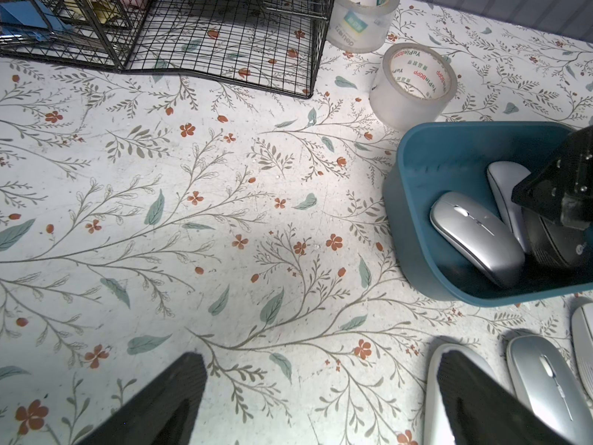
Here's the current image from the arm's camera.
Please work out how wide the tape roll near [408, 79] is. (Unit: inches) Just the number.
3.5
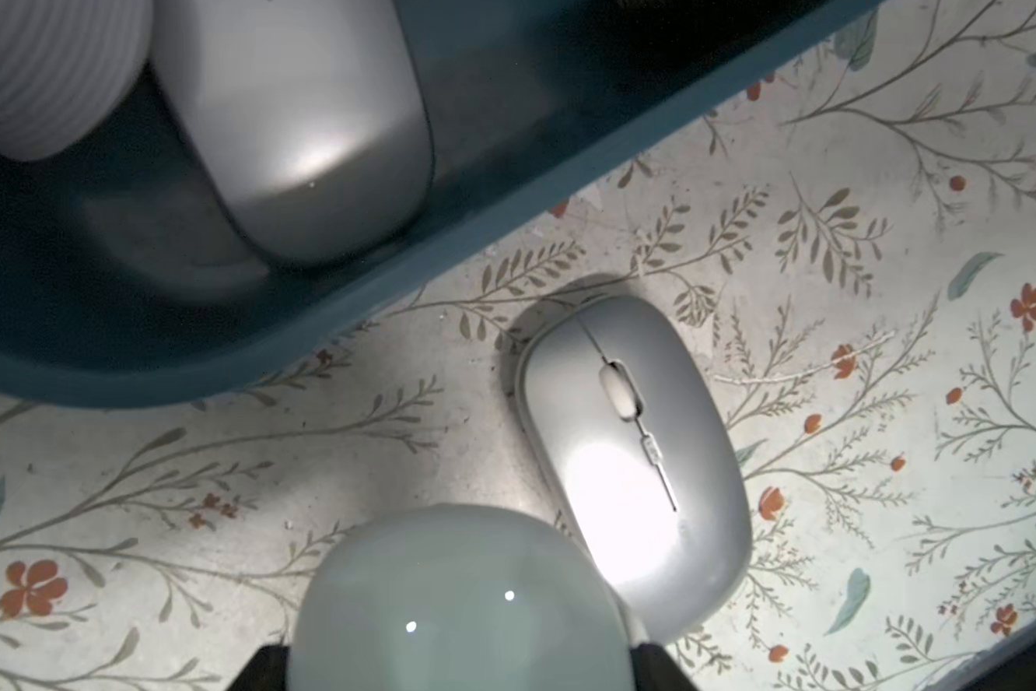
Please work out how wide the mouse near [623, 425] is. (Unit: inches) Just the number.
2.2
